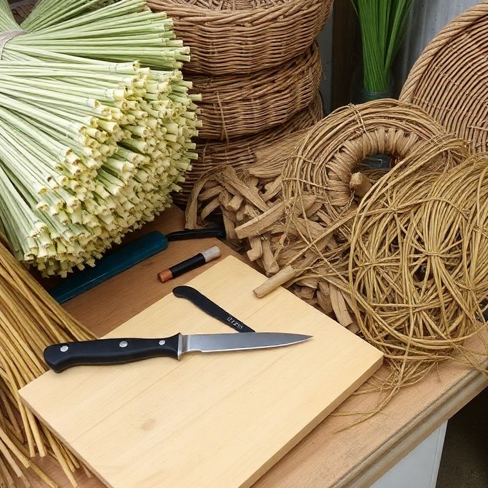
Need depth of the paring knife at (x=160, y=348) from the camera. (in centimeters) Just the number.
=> 78.0
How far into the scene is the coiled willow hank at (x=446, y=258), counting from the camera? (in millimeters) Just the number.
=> 814
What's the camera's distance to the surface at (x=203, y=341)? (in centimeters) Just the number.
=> 78.7
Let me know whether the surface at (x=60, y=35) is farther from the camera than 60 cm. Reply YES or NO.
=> YES
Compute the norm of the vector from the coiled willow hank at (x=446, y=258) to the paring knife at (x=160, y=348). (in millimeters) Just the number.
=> 250
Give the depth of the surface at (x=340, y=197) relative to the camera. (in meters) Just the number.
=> 0.866
